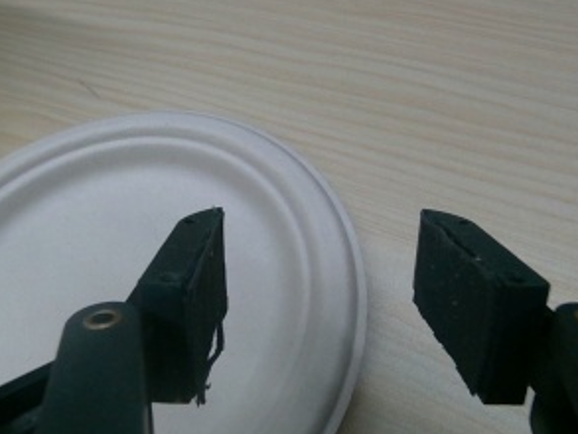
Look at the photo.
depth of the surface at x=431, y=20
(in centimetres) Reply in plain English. The surface at x=431, y=20 has a depth from the camera of 24.5 cm.
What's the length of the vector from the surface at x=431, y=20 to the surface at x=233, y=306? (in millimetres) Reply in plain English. The 3D distance between the surface at x=431, y=20 and the surface at x=233, y=306 comes to 200 mm.
